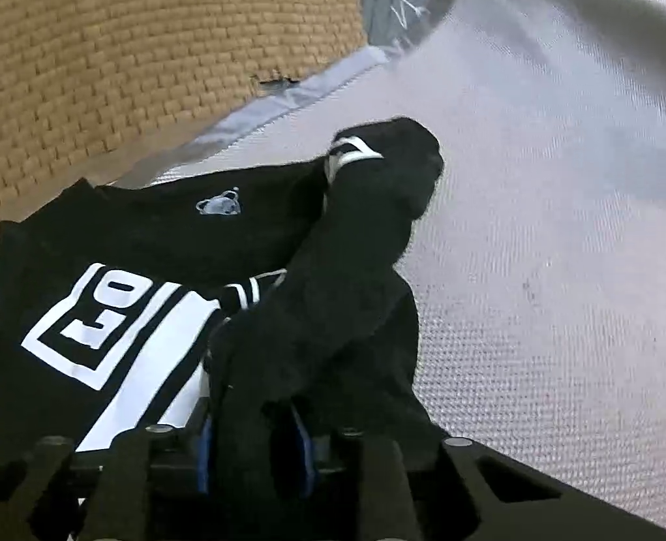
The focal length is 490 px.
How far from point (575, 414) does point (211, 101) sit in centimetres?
36.9

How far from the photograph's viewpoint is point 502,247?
0.976 feet

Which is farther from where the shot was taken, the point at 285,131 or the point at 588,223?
the point at 285,131

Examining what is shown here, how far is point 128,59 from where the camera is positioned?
352mm

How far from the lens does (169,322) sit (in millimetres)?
227

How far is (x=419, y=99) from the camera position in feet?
1.416

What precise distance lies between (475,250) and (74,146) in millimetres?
308

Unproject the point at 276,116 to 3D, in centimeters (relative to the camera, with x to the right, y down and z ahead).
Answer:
(-4.6, -13.2, 40.5)

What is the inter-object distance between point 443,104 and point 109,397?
1.209 feet

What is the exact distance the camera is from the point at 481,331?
25.0 cm

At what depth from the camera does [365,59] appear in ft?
1.588

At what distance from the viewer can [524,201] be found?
0.333 m

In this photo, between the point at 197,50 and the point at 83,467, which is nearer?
the point at 83,467

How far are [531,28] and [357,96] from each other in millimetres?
240

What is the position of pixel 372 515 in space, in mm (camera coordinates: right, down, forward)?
(7, 38, 70)

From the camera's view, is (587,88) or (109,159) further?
(587,88)

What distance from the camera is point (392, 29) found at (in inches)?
20.13
